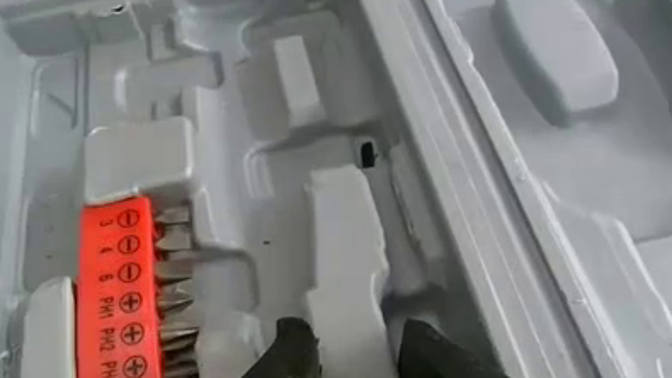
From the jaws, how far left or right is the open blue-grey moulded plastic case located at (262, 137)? left by 2.4 centimetres
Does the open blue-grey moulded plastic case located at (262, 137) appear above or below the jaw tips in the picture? above
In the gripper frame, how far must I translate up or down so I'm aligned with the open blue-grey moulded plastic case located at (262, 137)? up by 3.4 centimetres
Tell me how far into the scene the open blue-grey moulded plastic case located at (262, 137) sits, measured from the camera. 14.5 centimetres
